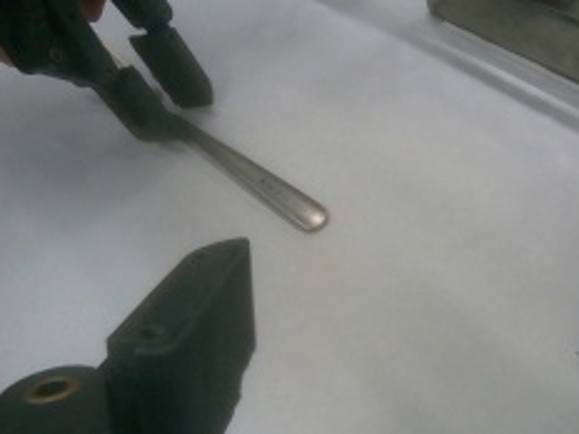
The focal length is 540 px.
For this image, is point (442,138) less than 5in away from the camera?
no
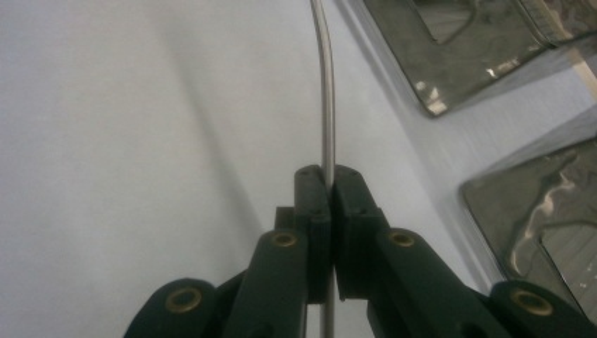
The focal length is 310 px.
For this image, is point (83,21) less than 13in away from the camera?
yes
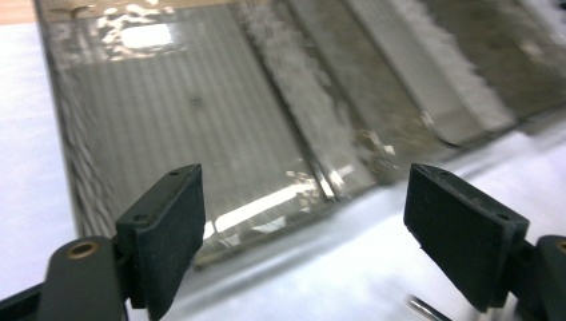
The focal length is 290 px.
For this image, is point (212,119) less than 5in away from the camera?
no
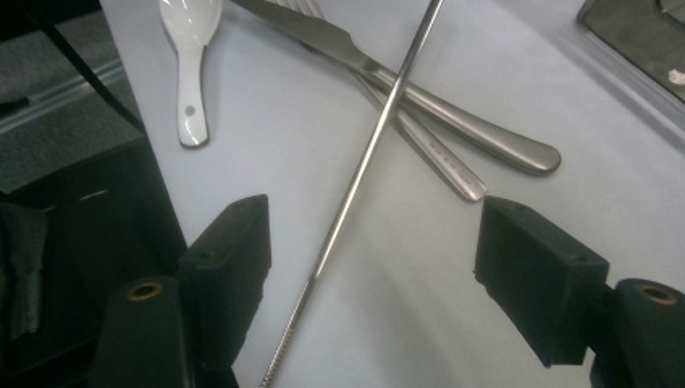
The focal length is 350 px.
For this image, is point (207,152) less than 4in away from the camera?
no
